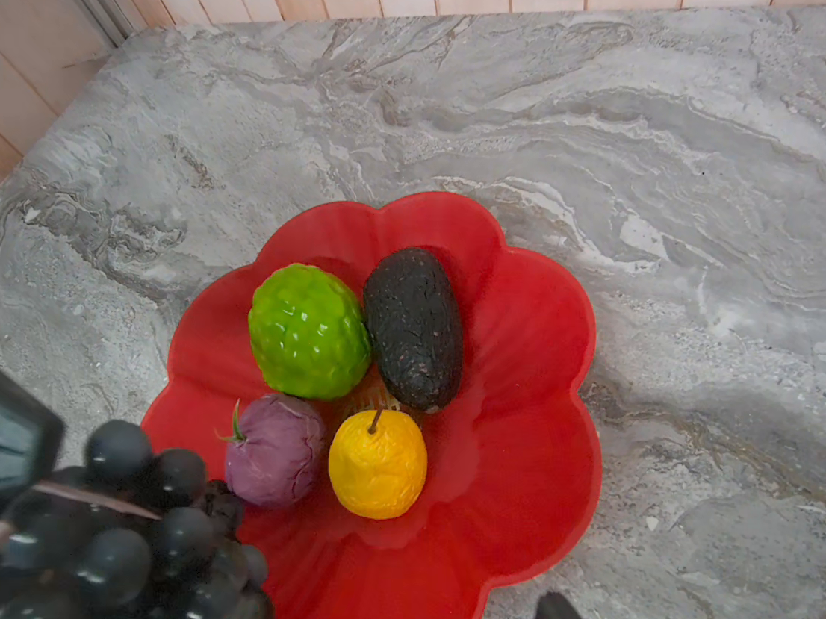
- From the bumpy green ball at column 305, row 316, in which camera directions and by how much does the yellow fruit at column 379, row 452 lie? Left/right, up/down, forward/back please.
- right by 4.0 centimeters, down by 6.1 centimeters and back by 3.1 centimeters
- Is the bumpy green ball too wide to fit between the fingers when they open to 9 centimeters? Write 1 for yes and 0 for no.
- 0
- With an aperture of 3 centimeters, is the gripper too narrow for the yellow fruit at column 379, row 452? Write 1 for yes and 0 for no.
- 1
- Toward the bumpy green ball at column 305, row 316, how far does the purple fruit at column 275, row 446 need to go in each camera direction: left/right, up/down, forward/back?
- right by 1.4 centimeters, up by 6.3 centimeters and forward by 0.6 centimeters
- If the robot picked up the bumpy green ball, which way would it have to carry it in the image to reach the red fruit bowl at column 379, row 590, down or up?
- down
